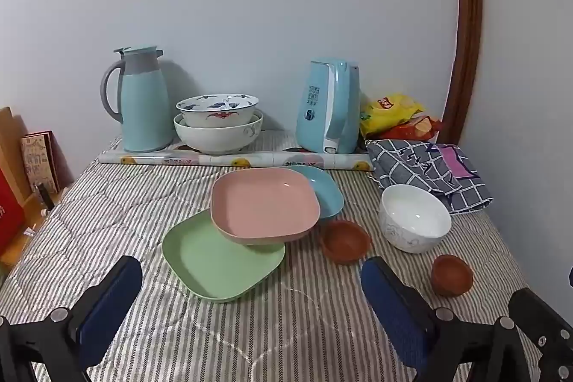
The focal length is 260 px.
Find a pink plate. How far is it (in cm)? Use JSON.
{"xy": [257, 205], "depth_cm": 38.3}
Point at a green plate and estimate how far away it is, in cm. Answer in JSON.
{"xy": [217, 269], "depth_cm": 32.8}
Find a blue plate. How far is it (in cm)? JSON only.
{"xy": [331, 199], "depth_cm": 42.7}
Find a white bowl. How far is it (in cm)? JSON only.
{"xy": [414, 218], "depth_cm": 37.0}
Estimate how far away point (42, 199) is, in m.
0.615
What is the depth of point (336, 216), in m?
0.411
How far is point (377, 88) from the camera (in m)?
0.620
